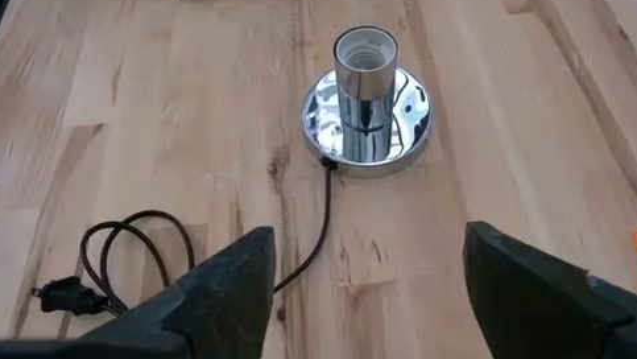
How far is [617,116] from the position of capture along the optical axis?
1.025 ft

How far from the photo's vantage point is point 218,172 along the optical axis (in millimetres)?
326

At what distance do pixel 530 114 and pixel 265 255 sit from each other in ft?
0.97

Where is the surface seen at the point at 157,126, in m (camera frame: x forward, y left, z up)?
(0.355, 0.133, 0.044)

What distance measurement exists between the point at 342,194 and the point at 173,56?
21.4cm

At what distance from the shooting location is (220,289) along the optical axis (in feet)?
0.23

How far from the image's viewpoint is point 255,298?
0.09 meters

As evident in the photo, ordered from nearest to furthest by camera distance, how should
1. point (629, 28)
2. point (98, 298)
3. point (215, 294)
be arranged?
point (215, 294) → point (98, 298) → point (629, 28)

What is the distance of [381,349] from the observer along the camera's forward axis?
252 mm

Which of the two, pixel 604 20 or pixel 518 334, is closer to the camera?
pixel 518 334

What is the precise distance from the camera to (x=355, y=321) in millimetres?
261

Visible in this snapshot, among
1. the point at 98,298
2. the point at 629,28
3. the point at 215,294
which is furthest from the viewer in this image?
the point at 629,28

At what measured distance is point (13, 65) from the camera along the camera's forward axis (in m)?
0.41

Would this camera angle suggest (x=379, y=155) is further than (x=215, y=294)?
Yes

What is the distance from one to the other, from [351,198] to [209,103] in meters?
0.15

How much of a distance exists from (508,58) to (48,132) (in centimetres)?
39.3

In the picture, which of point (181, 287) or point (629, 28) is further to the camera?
point (629, 28)

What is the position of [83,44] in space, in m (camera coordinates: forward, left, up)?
(0.415, 0.228, 0.131)

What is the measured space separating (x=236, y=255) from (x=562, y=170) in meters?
0.28

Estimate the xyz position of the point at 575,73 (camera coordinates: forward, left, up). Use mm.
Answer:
(336, -207, 85)

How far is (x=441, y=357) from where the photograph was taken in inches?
9.69

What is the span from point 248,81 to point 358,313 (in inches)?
8.45

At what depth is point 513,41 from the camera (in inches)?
14.14
